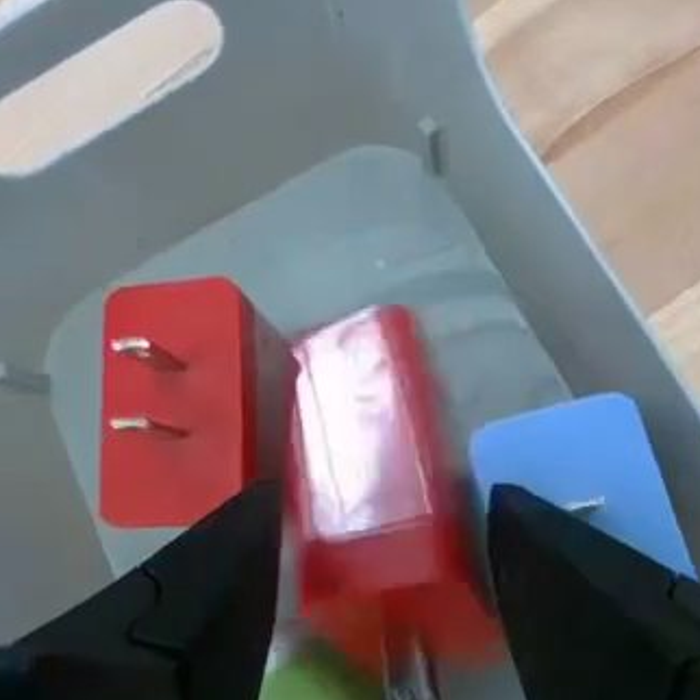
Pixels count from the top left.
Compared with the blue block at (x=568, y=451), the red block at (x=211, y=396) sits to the left in the photo.
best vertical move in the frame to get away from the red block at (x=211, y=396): down
